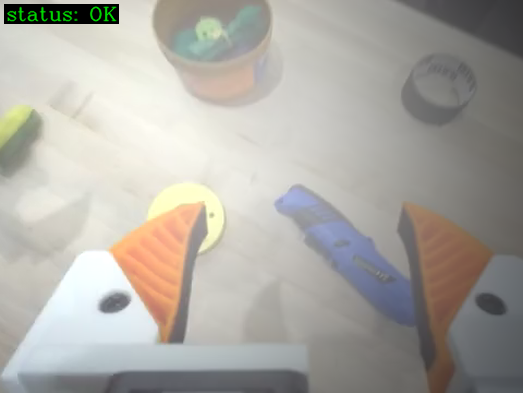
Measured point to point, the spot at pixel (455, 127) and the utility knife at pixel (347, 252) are 25.0 centimetres apart.
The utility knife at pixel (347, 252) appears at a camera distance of 43.6 centimetres.
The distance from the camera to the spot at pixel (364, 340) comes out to 44.7 centimetres.
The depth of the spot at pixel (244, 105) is 54.2 centimetres.
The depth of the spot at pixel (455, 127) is 52.7 centimetres.
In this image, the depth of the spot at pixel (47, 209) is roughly 50.2 centimetres.
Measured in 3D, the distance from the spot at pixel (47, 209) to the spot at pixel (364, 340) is 40.6 centimetres.
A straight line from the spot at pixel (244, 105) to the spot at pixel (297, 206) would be 17.1 centimetres long.
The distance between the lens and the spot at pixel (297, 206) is 46.1 centimetres.
